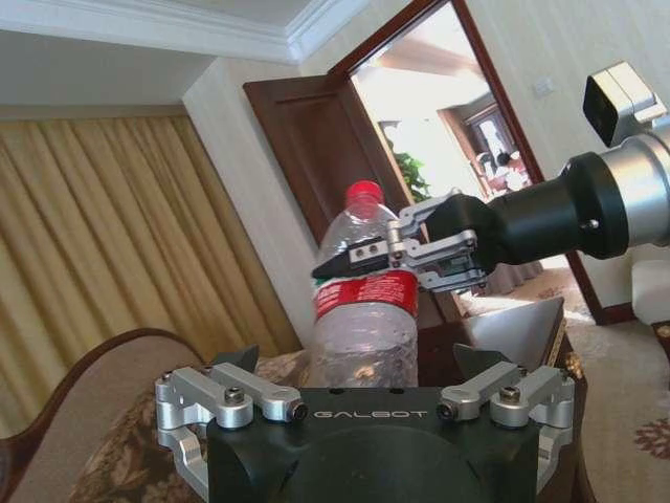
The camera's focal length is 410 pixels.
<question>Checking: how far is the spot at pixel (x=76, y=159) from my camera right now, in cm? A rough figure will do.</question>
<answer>I'd estimate 237 centimetres.</answer>
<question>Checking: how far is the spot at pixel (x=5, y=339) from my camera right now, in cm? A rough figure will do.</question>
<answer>I'd estimate 187 centimetres.</answer>
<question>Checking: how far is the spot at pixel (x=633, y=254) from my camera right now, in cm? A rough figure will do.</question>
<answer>I'd estimate 203 centimetres.</answer>
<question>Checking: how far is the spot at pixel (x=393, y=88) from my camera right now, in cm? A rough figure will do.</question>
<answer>I'd estimate 287 centimetres.</answer>
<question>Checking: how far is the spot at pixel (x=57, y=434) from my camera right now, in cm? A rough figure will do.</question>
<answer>I'd estimate 144 centimetres.</answer>
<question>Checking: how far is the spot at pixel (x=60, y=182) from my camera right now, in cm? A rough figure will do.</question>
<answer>I'd estimate 226 centimetres.</answer>
